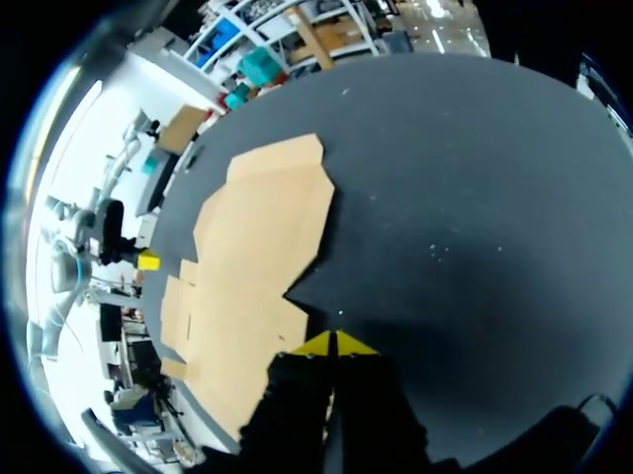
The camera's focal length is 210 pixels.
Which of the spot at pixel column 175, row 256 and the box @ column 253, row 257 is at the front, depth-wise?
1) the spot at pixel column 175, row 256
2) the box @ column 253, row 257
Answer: 2
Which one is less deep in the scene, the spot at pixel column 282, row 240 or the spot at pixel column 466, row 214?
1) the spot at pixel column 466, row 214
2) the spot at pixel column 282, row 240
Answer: 1
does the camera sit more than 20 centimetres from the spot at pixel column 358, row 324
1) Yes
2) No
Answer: 2
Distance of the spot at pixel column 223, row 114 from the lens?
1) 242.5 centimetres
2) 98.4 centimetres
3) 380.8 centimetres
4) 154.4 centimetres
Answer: 1
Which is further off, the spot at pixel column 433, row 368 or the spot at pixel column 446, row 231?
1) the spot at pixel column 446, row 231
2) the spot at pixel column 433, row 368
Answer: 1
